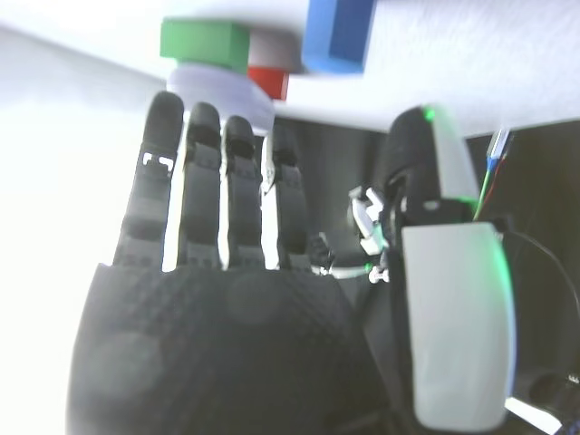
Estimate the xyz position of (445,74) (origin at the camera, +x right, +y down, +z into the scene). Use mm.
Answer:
(126, -141, 255)

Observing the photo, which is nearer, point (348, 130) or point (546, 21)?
point (546, 21)

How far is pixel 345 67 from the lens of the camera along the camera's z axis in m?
0.140

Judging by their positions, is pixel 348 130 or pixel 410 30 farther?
pixel 348 130

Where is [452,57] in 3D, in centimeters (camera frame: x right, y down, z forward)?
(10.8, -12.8, 20.9)

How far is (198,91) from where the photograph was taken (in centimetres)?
22.0

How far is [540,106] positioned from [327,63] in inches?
10.74

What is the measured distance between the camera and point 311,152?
3.335 ft

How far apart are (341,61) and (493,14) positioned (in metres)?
0.081

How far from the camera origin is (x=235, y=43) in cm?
22.1

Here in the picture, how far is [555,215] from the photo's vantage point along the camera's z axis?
1.021m

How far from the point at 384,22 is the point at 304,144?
866 millimetres

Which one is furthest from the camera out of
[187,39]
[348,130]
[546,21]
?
[348,130]

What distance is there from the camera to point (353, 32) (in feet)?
0.422

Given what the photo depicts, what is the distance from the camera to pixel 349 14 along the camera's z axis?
0.410ft

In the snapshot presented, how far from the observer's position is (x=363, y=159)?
0.999 meters

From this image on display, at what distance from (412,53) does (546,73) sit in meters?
0.093

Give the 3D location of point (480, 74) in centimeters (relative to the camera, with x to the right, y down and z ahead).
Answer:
(14.5, -13.1, 23.6)

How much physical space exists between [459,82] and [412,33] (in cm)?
11.5

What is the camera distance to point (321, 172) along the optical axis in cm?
102.0

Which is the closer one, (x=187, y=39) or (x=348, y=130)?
(x=187, y=39)

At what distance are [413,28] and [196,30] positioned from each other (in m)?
0.157

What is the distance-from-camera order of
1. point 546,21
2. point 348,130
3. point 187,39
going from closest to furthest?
point 546,21 < point 187,39 < point 348,130
